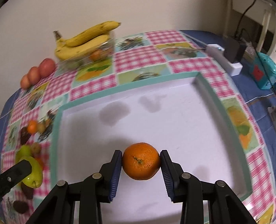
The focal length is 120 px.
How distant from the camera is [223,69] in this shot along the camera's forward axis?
23.3 cm

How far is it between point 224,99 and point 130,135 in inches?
7.81

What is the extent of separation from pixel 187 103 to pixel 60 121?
245 mm

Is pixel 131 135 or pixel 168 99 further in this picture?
pixel 168 99

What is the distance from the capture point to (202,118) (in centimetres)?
18.2

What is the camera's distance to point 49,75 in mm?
373

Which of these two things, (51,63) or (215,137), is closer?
(215,137)

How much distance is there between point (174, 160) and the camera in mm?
155

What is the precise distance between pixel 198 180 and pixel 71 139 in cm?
21.4

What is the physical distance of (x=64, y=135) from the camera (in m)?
0.205

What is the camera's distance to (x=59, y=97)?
0.885 ft

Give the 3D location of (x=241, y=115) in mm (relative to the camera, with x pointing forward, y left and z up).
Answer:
(174, -205, -1)

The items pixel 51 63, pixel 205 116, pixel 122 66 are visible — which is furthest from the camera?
pixel 51 63

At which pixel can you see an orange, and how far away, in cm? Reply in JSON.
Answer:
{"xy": [141, 161], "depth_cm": 10.1}

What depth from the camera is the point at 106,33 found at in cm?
30.8

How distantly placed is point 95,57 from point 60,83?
0.130 meters

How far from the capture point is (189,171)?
142 millimetres

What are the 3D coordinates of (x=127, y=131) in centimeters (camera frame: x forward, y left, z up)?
(19.1, 1.7, -3.1)

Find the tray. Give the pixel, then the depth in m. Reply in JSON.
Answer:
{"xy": [56, 125], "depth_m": 0.195}
